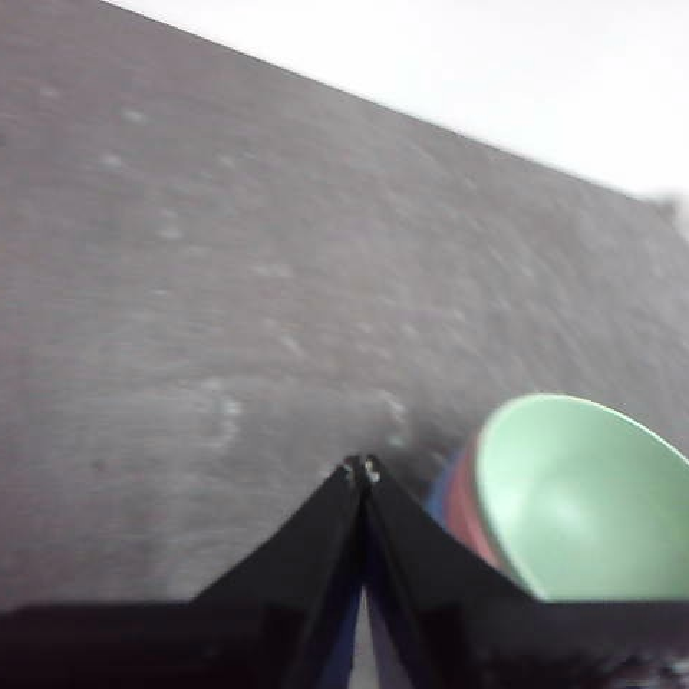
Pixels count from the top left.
(1) Does pointing the jaws straight at the green bowl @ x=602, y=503 require an upward or a downward shift in the gripper camera image? Answer in a sentence.
Solution: Shift down, then it points at the green bowl.
(2) Work out how far the green bowl is from the camera's viewpoint. Give it in inches. Answer in a sentence.
Solution: It's 15.5 in away.
(3) Looking at the gripper, is the green bowl off to its left or its right? Tell me briefly.
Solution: Looks like right.
